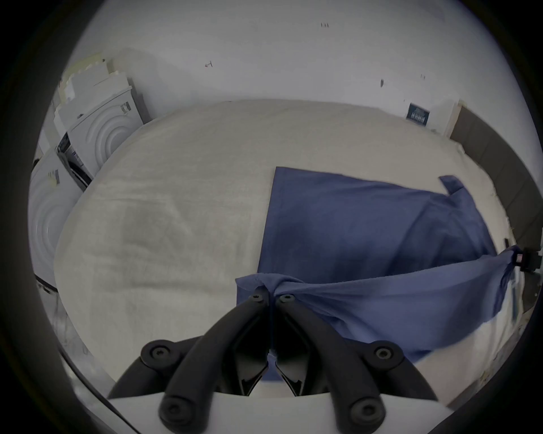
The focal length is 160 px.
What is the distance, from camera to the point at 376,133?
42.3 centimetres

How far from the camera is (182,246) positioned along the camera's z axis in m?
0.223

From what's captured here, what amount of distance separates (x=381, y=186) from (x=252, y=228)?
263mm

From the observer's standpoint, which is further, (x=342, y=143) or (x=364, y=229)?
(x=342, y=143)

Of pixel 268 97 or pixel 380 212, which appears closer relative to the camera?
pixel 380 212

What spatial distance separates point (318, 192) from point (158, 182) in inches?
14.25

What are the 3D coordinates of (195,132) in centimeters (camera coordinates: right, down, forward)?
(-26.6, -29.8, 46.8)

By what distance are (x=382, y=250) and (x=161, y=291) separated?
1.085 ft

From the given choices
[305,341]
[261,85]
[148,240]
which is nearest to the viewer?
[305,341]

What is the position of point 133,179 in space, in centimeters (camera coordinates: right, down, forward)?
(-41.1, -11.4, 34.8)

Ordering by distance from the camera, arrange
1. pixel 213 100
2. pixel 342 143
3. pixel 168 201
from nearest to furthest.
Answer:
pixel 168 201
pixel 342 143
pixel 213 100

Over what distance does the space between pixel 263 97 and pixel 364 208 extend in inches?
34.53

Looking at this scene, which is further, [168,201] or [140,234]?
[168,201]

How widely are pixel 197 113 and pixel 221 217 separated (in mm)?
712

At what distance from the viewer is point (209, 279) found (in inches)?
7.62

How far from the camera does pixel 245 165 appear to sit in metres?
0.322

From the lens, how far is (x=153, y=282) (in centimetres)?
18.9

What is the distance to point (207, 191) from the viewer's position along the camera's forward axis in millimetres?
285

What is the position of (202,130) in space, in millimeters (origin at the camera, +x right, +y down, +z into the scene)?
(-240, -301, 468)

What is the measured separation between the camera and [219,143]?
395 mm

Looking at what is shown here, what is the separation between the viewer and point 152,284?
0.187 meters

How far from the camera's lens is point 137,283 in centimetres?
18.6

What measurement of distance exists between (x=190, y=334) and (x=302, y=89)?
1.046m
